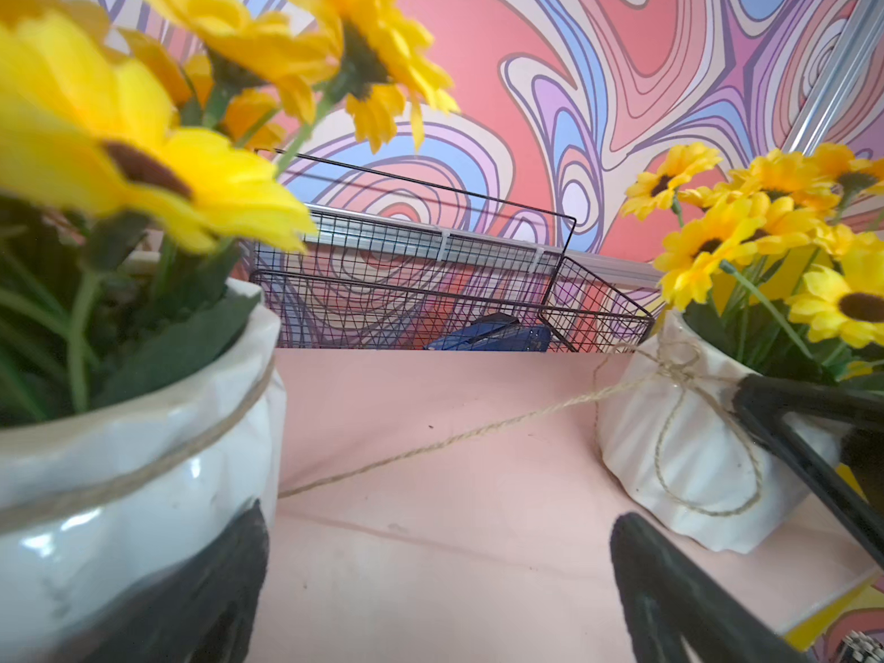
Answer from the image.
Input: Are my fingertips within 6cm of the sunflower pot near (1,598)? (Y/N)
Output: N
